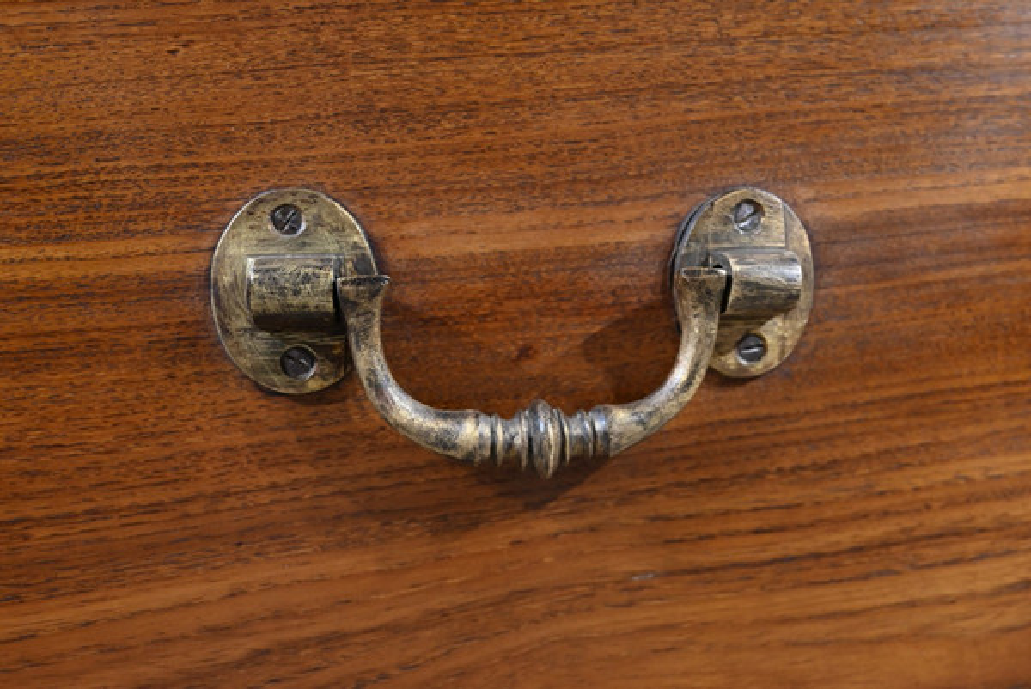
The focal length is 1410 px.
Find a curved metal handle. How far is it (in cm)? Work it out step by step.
Pixel: (540, 416)
Edges: (368, 396), (698, 382)
Size in pixels = sqrt((698 - 368)**2 + (396 - 382)**2) = 330 px
True size ~ 7.1 cm
Distance = focal length * true size / size in pixels = 1410 * 7.1 / 330 = 30.3 cm
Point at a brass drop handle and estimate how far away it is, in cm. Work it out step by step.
Pixel: (346, 292)
Edges: (217, 318), (799, 323)
Size in pixels = sqrt((799 - 217)**2 + (323 - 318)**2) = 582 px
True size ~ 12.8 cm
Distance = focal length * true size / size in pixels = 1410 * 12.8 / 582 = 31.0 cm
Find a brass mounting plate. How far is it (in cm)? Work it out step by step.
Pixel: (294, 243)
Edges: (277, 390), (294, 189)
Size in pixels = sqrt((294 - 277)**2 + (390 - 189)**2) = 202 px
True size ~ 4.5 cm
Distance = focal length * true size / size in pixels = 1410 * 4.5 / 202 = 31.4 cm
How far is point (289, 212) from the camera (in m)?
0.309
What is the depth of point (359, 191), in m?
0.311
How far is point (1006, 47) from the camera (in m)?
0.327
